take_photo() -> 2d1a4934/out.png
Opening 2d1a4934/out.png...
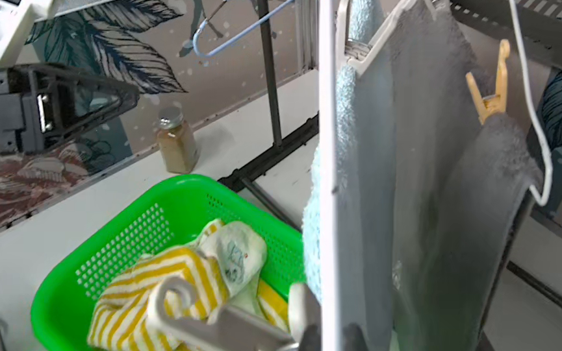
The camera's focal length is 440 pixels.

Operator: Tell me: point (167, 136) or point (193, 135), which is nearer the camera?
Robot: point (167, 136)
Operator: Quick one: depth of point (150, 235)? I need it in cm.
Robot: 70.2 cm
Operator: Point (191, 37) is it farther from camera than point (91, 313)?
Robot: yes
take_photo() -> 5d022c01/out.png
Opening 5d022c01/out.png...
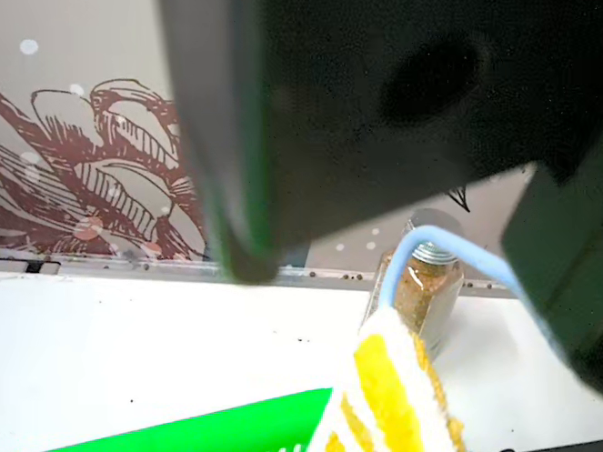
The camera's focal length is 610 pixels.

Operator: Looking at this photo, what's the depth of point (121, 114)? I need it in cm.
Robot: 52.2 cm
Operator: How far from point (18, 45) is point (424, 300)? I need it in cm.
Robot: 31.8 cm
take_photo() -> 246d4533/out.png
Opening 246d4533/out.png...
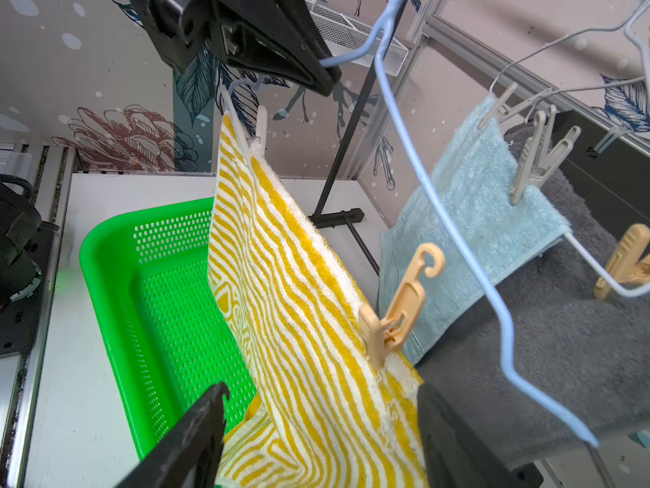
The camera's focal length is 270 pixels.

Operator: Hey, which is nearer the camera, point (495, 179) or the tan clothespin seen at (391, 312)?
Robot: the tan clothespin seen at (391, 312)
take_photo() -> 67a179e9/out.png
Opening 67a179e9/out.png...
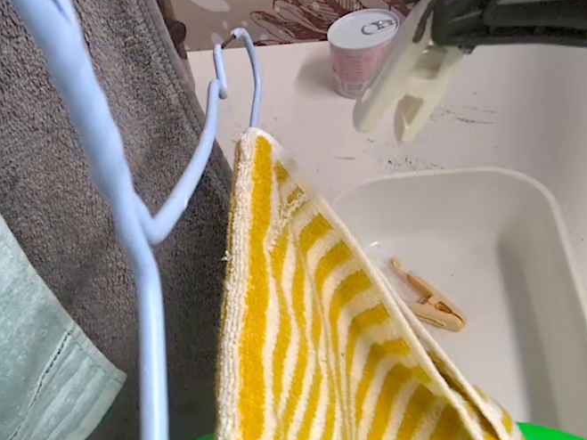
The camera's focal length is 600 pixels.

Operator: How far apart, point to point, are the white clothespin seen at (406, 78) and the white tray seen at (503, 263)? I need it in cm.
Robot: 36.3 cm
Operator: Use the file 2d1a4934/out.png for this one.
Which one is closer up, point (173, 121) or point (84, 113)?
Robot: point (84, 113)
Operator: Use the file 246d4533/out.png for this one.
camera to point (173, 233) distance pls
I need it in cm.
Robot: 45.7 cm
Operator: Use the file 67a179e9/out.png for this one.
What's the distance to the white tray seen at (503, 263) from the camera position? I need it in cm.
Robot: 53.0 cm
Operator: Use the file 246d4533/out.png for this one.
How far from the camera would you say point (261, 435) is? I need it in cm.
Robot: 31.1 cm
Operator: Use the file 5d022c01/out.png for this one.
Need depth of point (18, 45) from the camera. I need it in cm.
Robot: 49.0 cm
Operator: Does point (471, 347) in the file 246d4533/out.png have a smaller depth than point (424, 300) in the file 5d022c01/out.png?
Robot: yes
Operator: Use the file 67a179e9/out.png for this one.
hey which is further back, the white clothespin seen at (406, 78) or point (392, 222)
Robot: point (392, 222)
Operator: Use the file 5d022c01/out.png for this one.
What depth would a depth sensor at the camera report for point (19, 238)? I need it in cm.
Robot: 57.8 cm
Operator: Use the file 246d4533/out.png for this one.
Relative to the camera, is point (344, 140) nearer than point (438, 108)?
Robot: yes
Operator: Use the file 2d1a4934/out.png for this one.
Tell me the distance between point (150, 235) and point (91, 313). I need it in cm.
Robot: 11.5 cm
